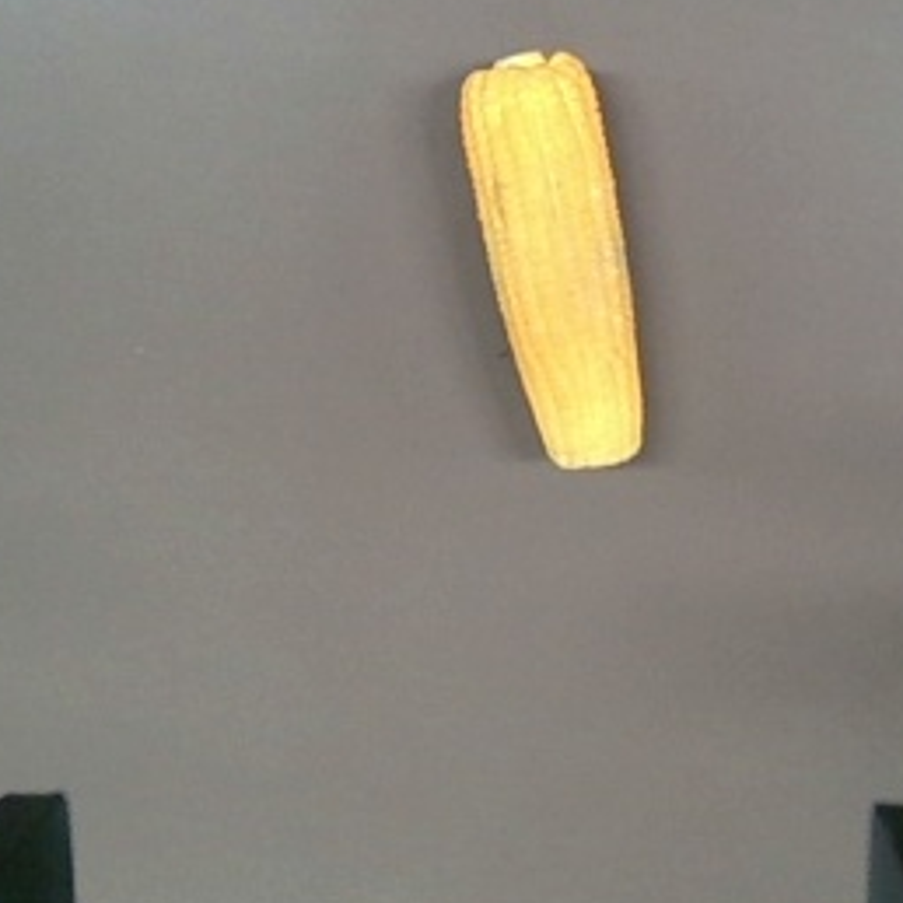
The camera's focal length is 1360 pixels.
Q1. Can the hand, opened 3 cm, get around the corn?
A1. No

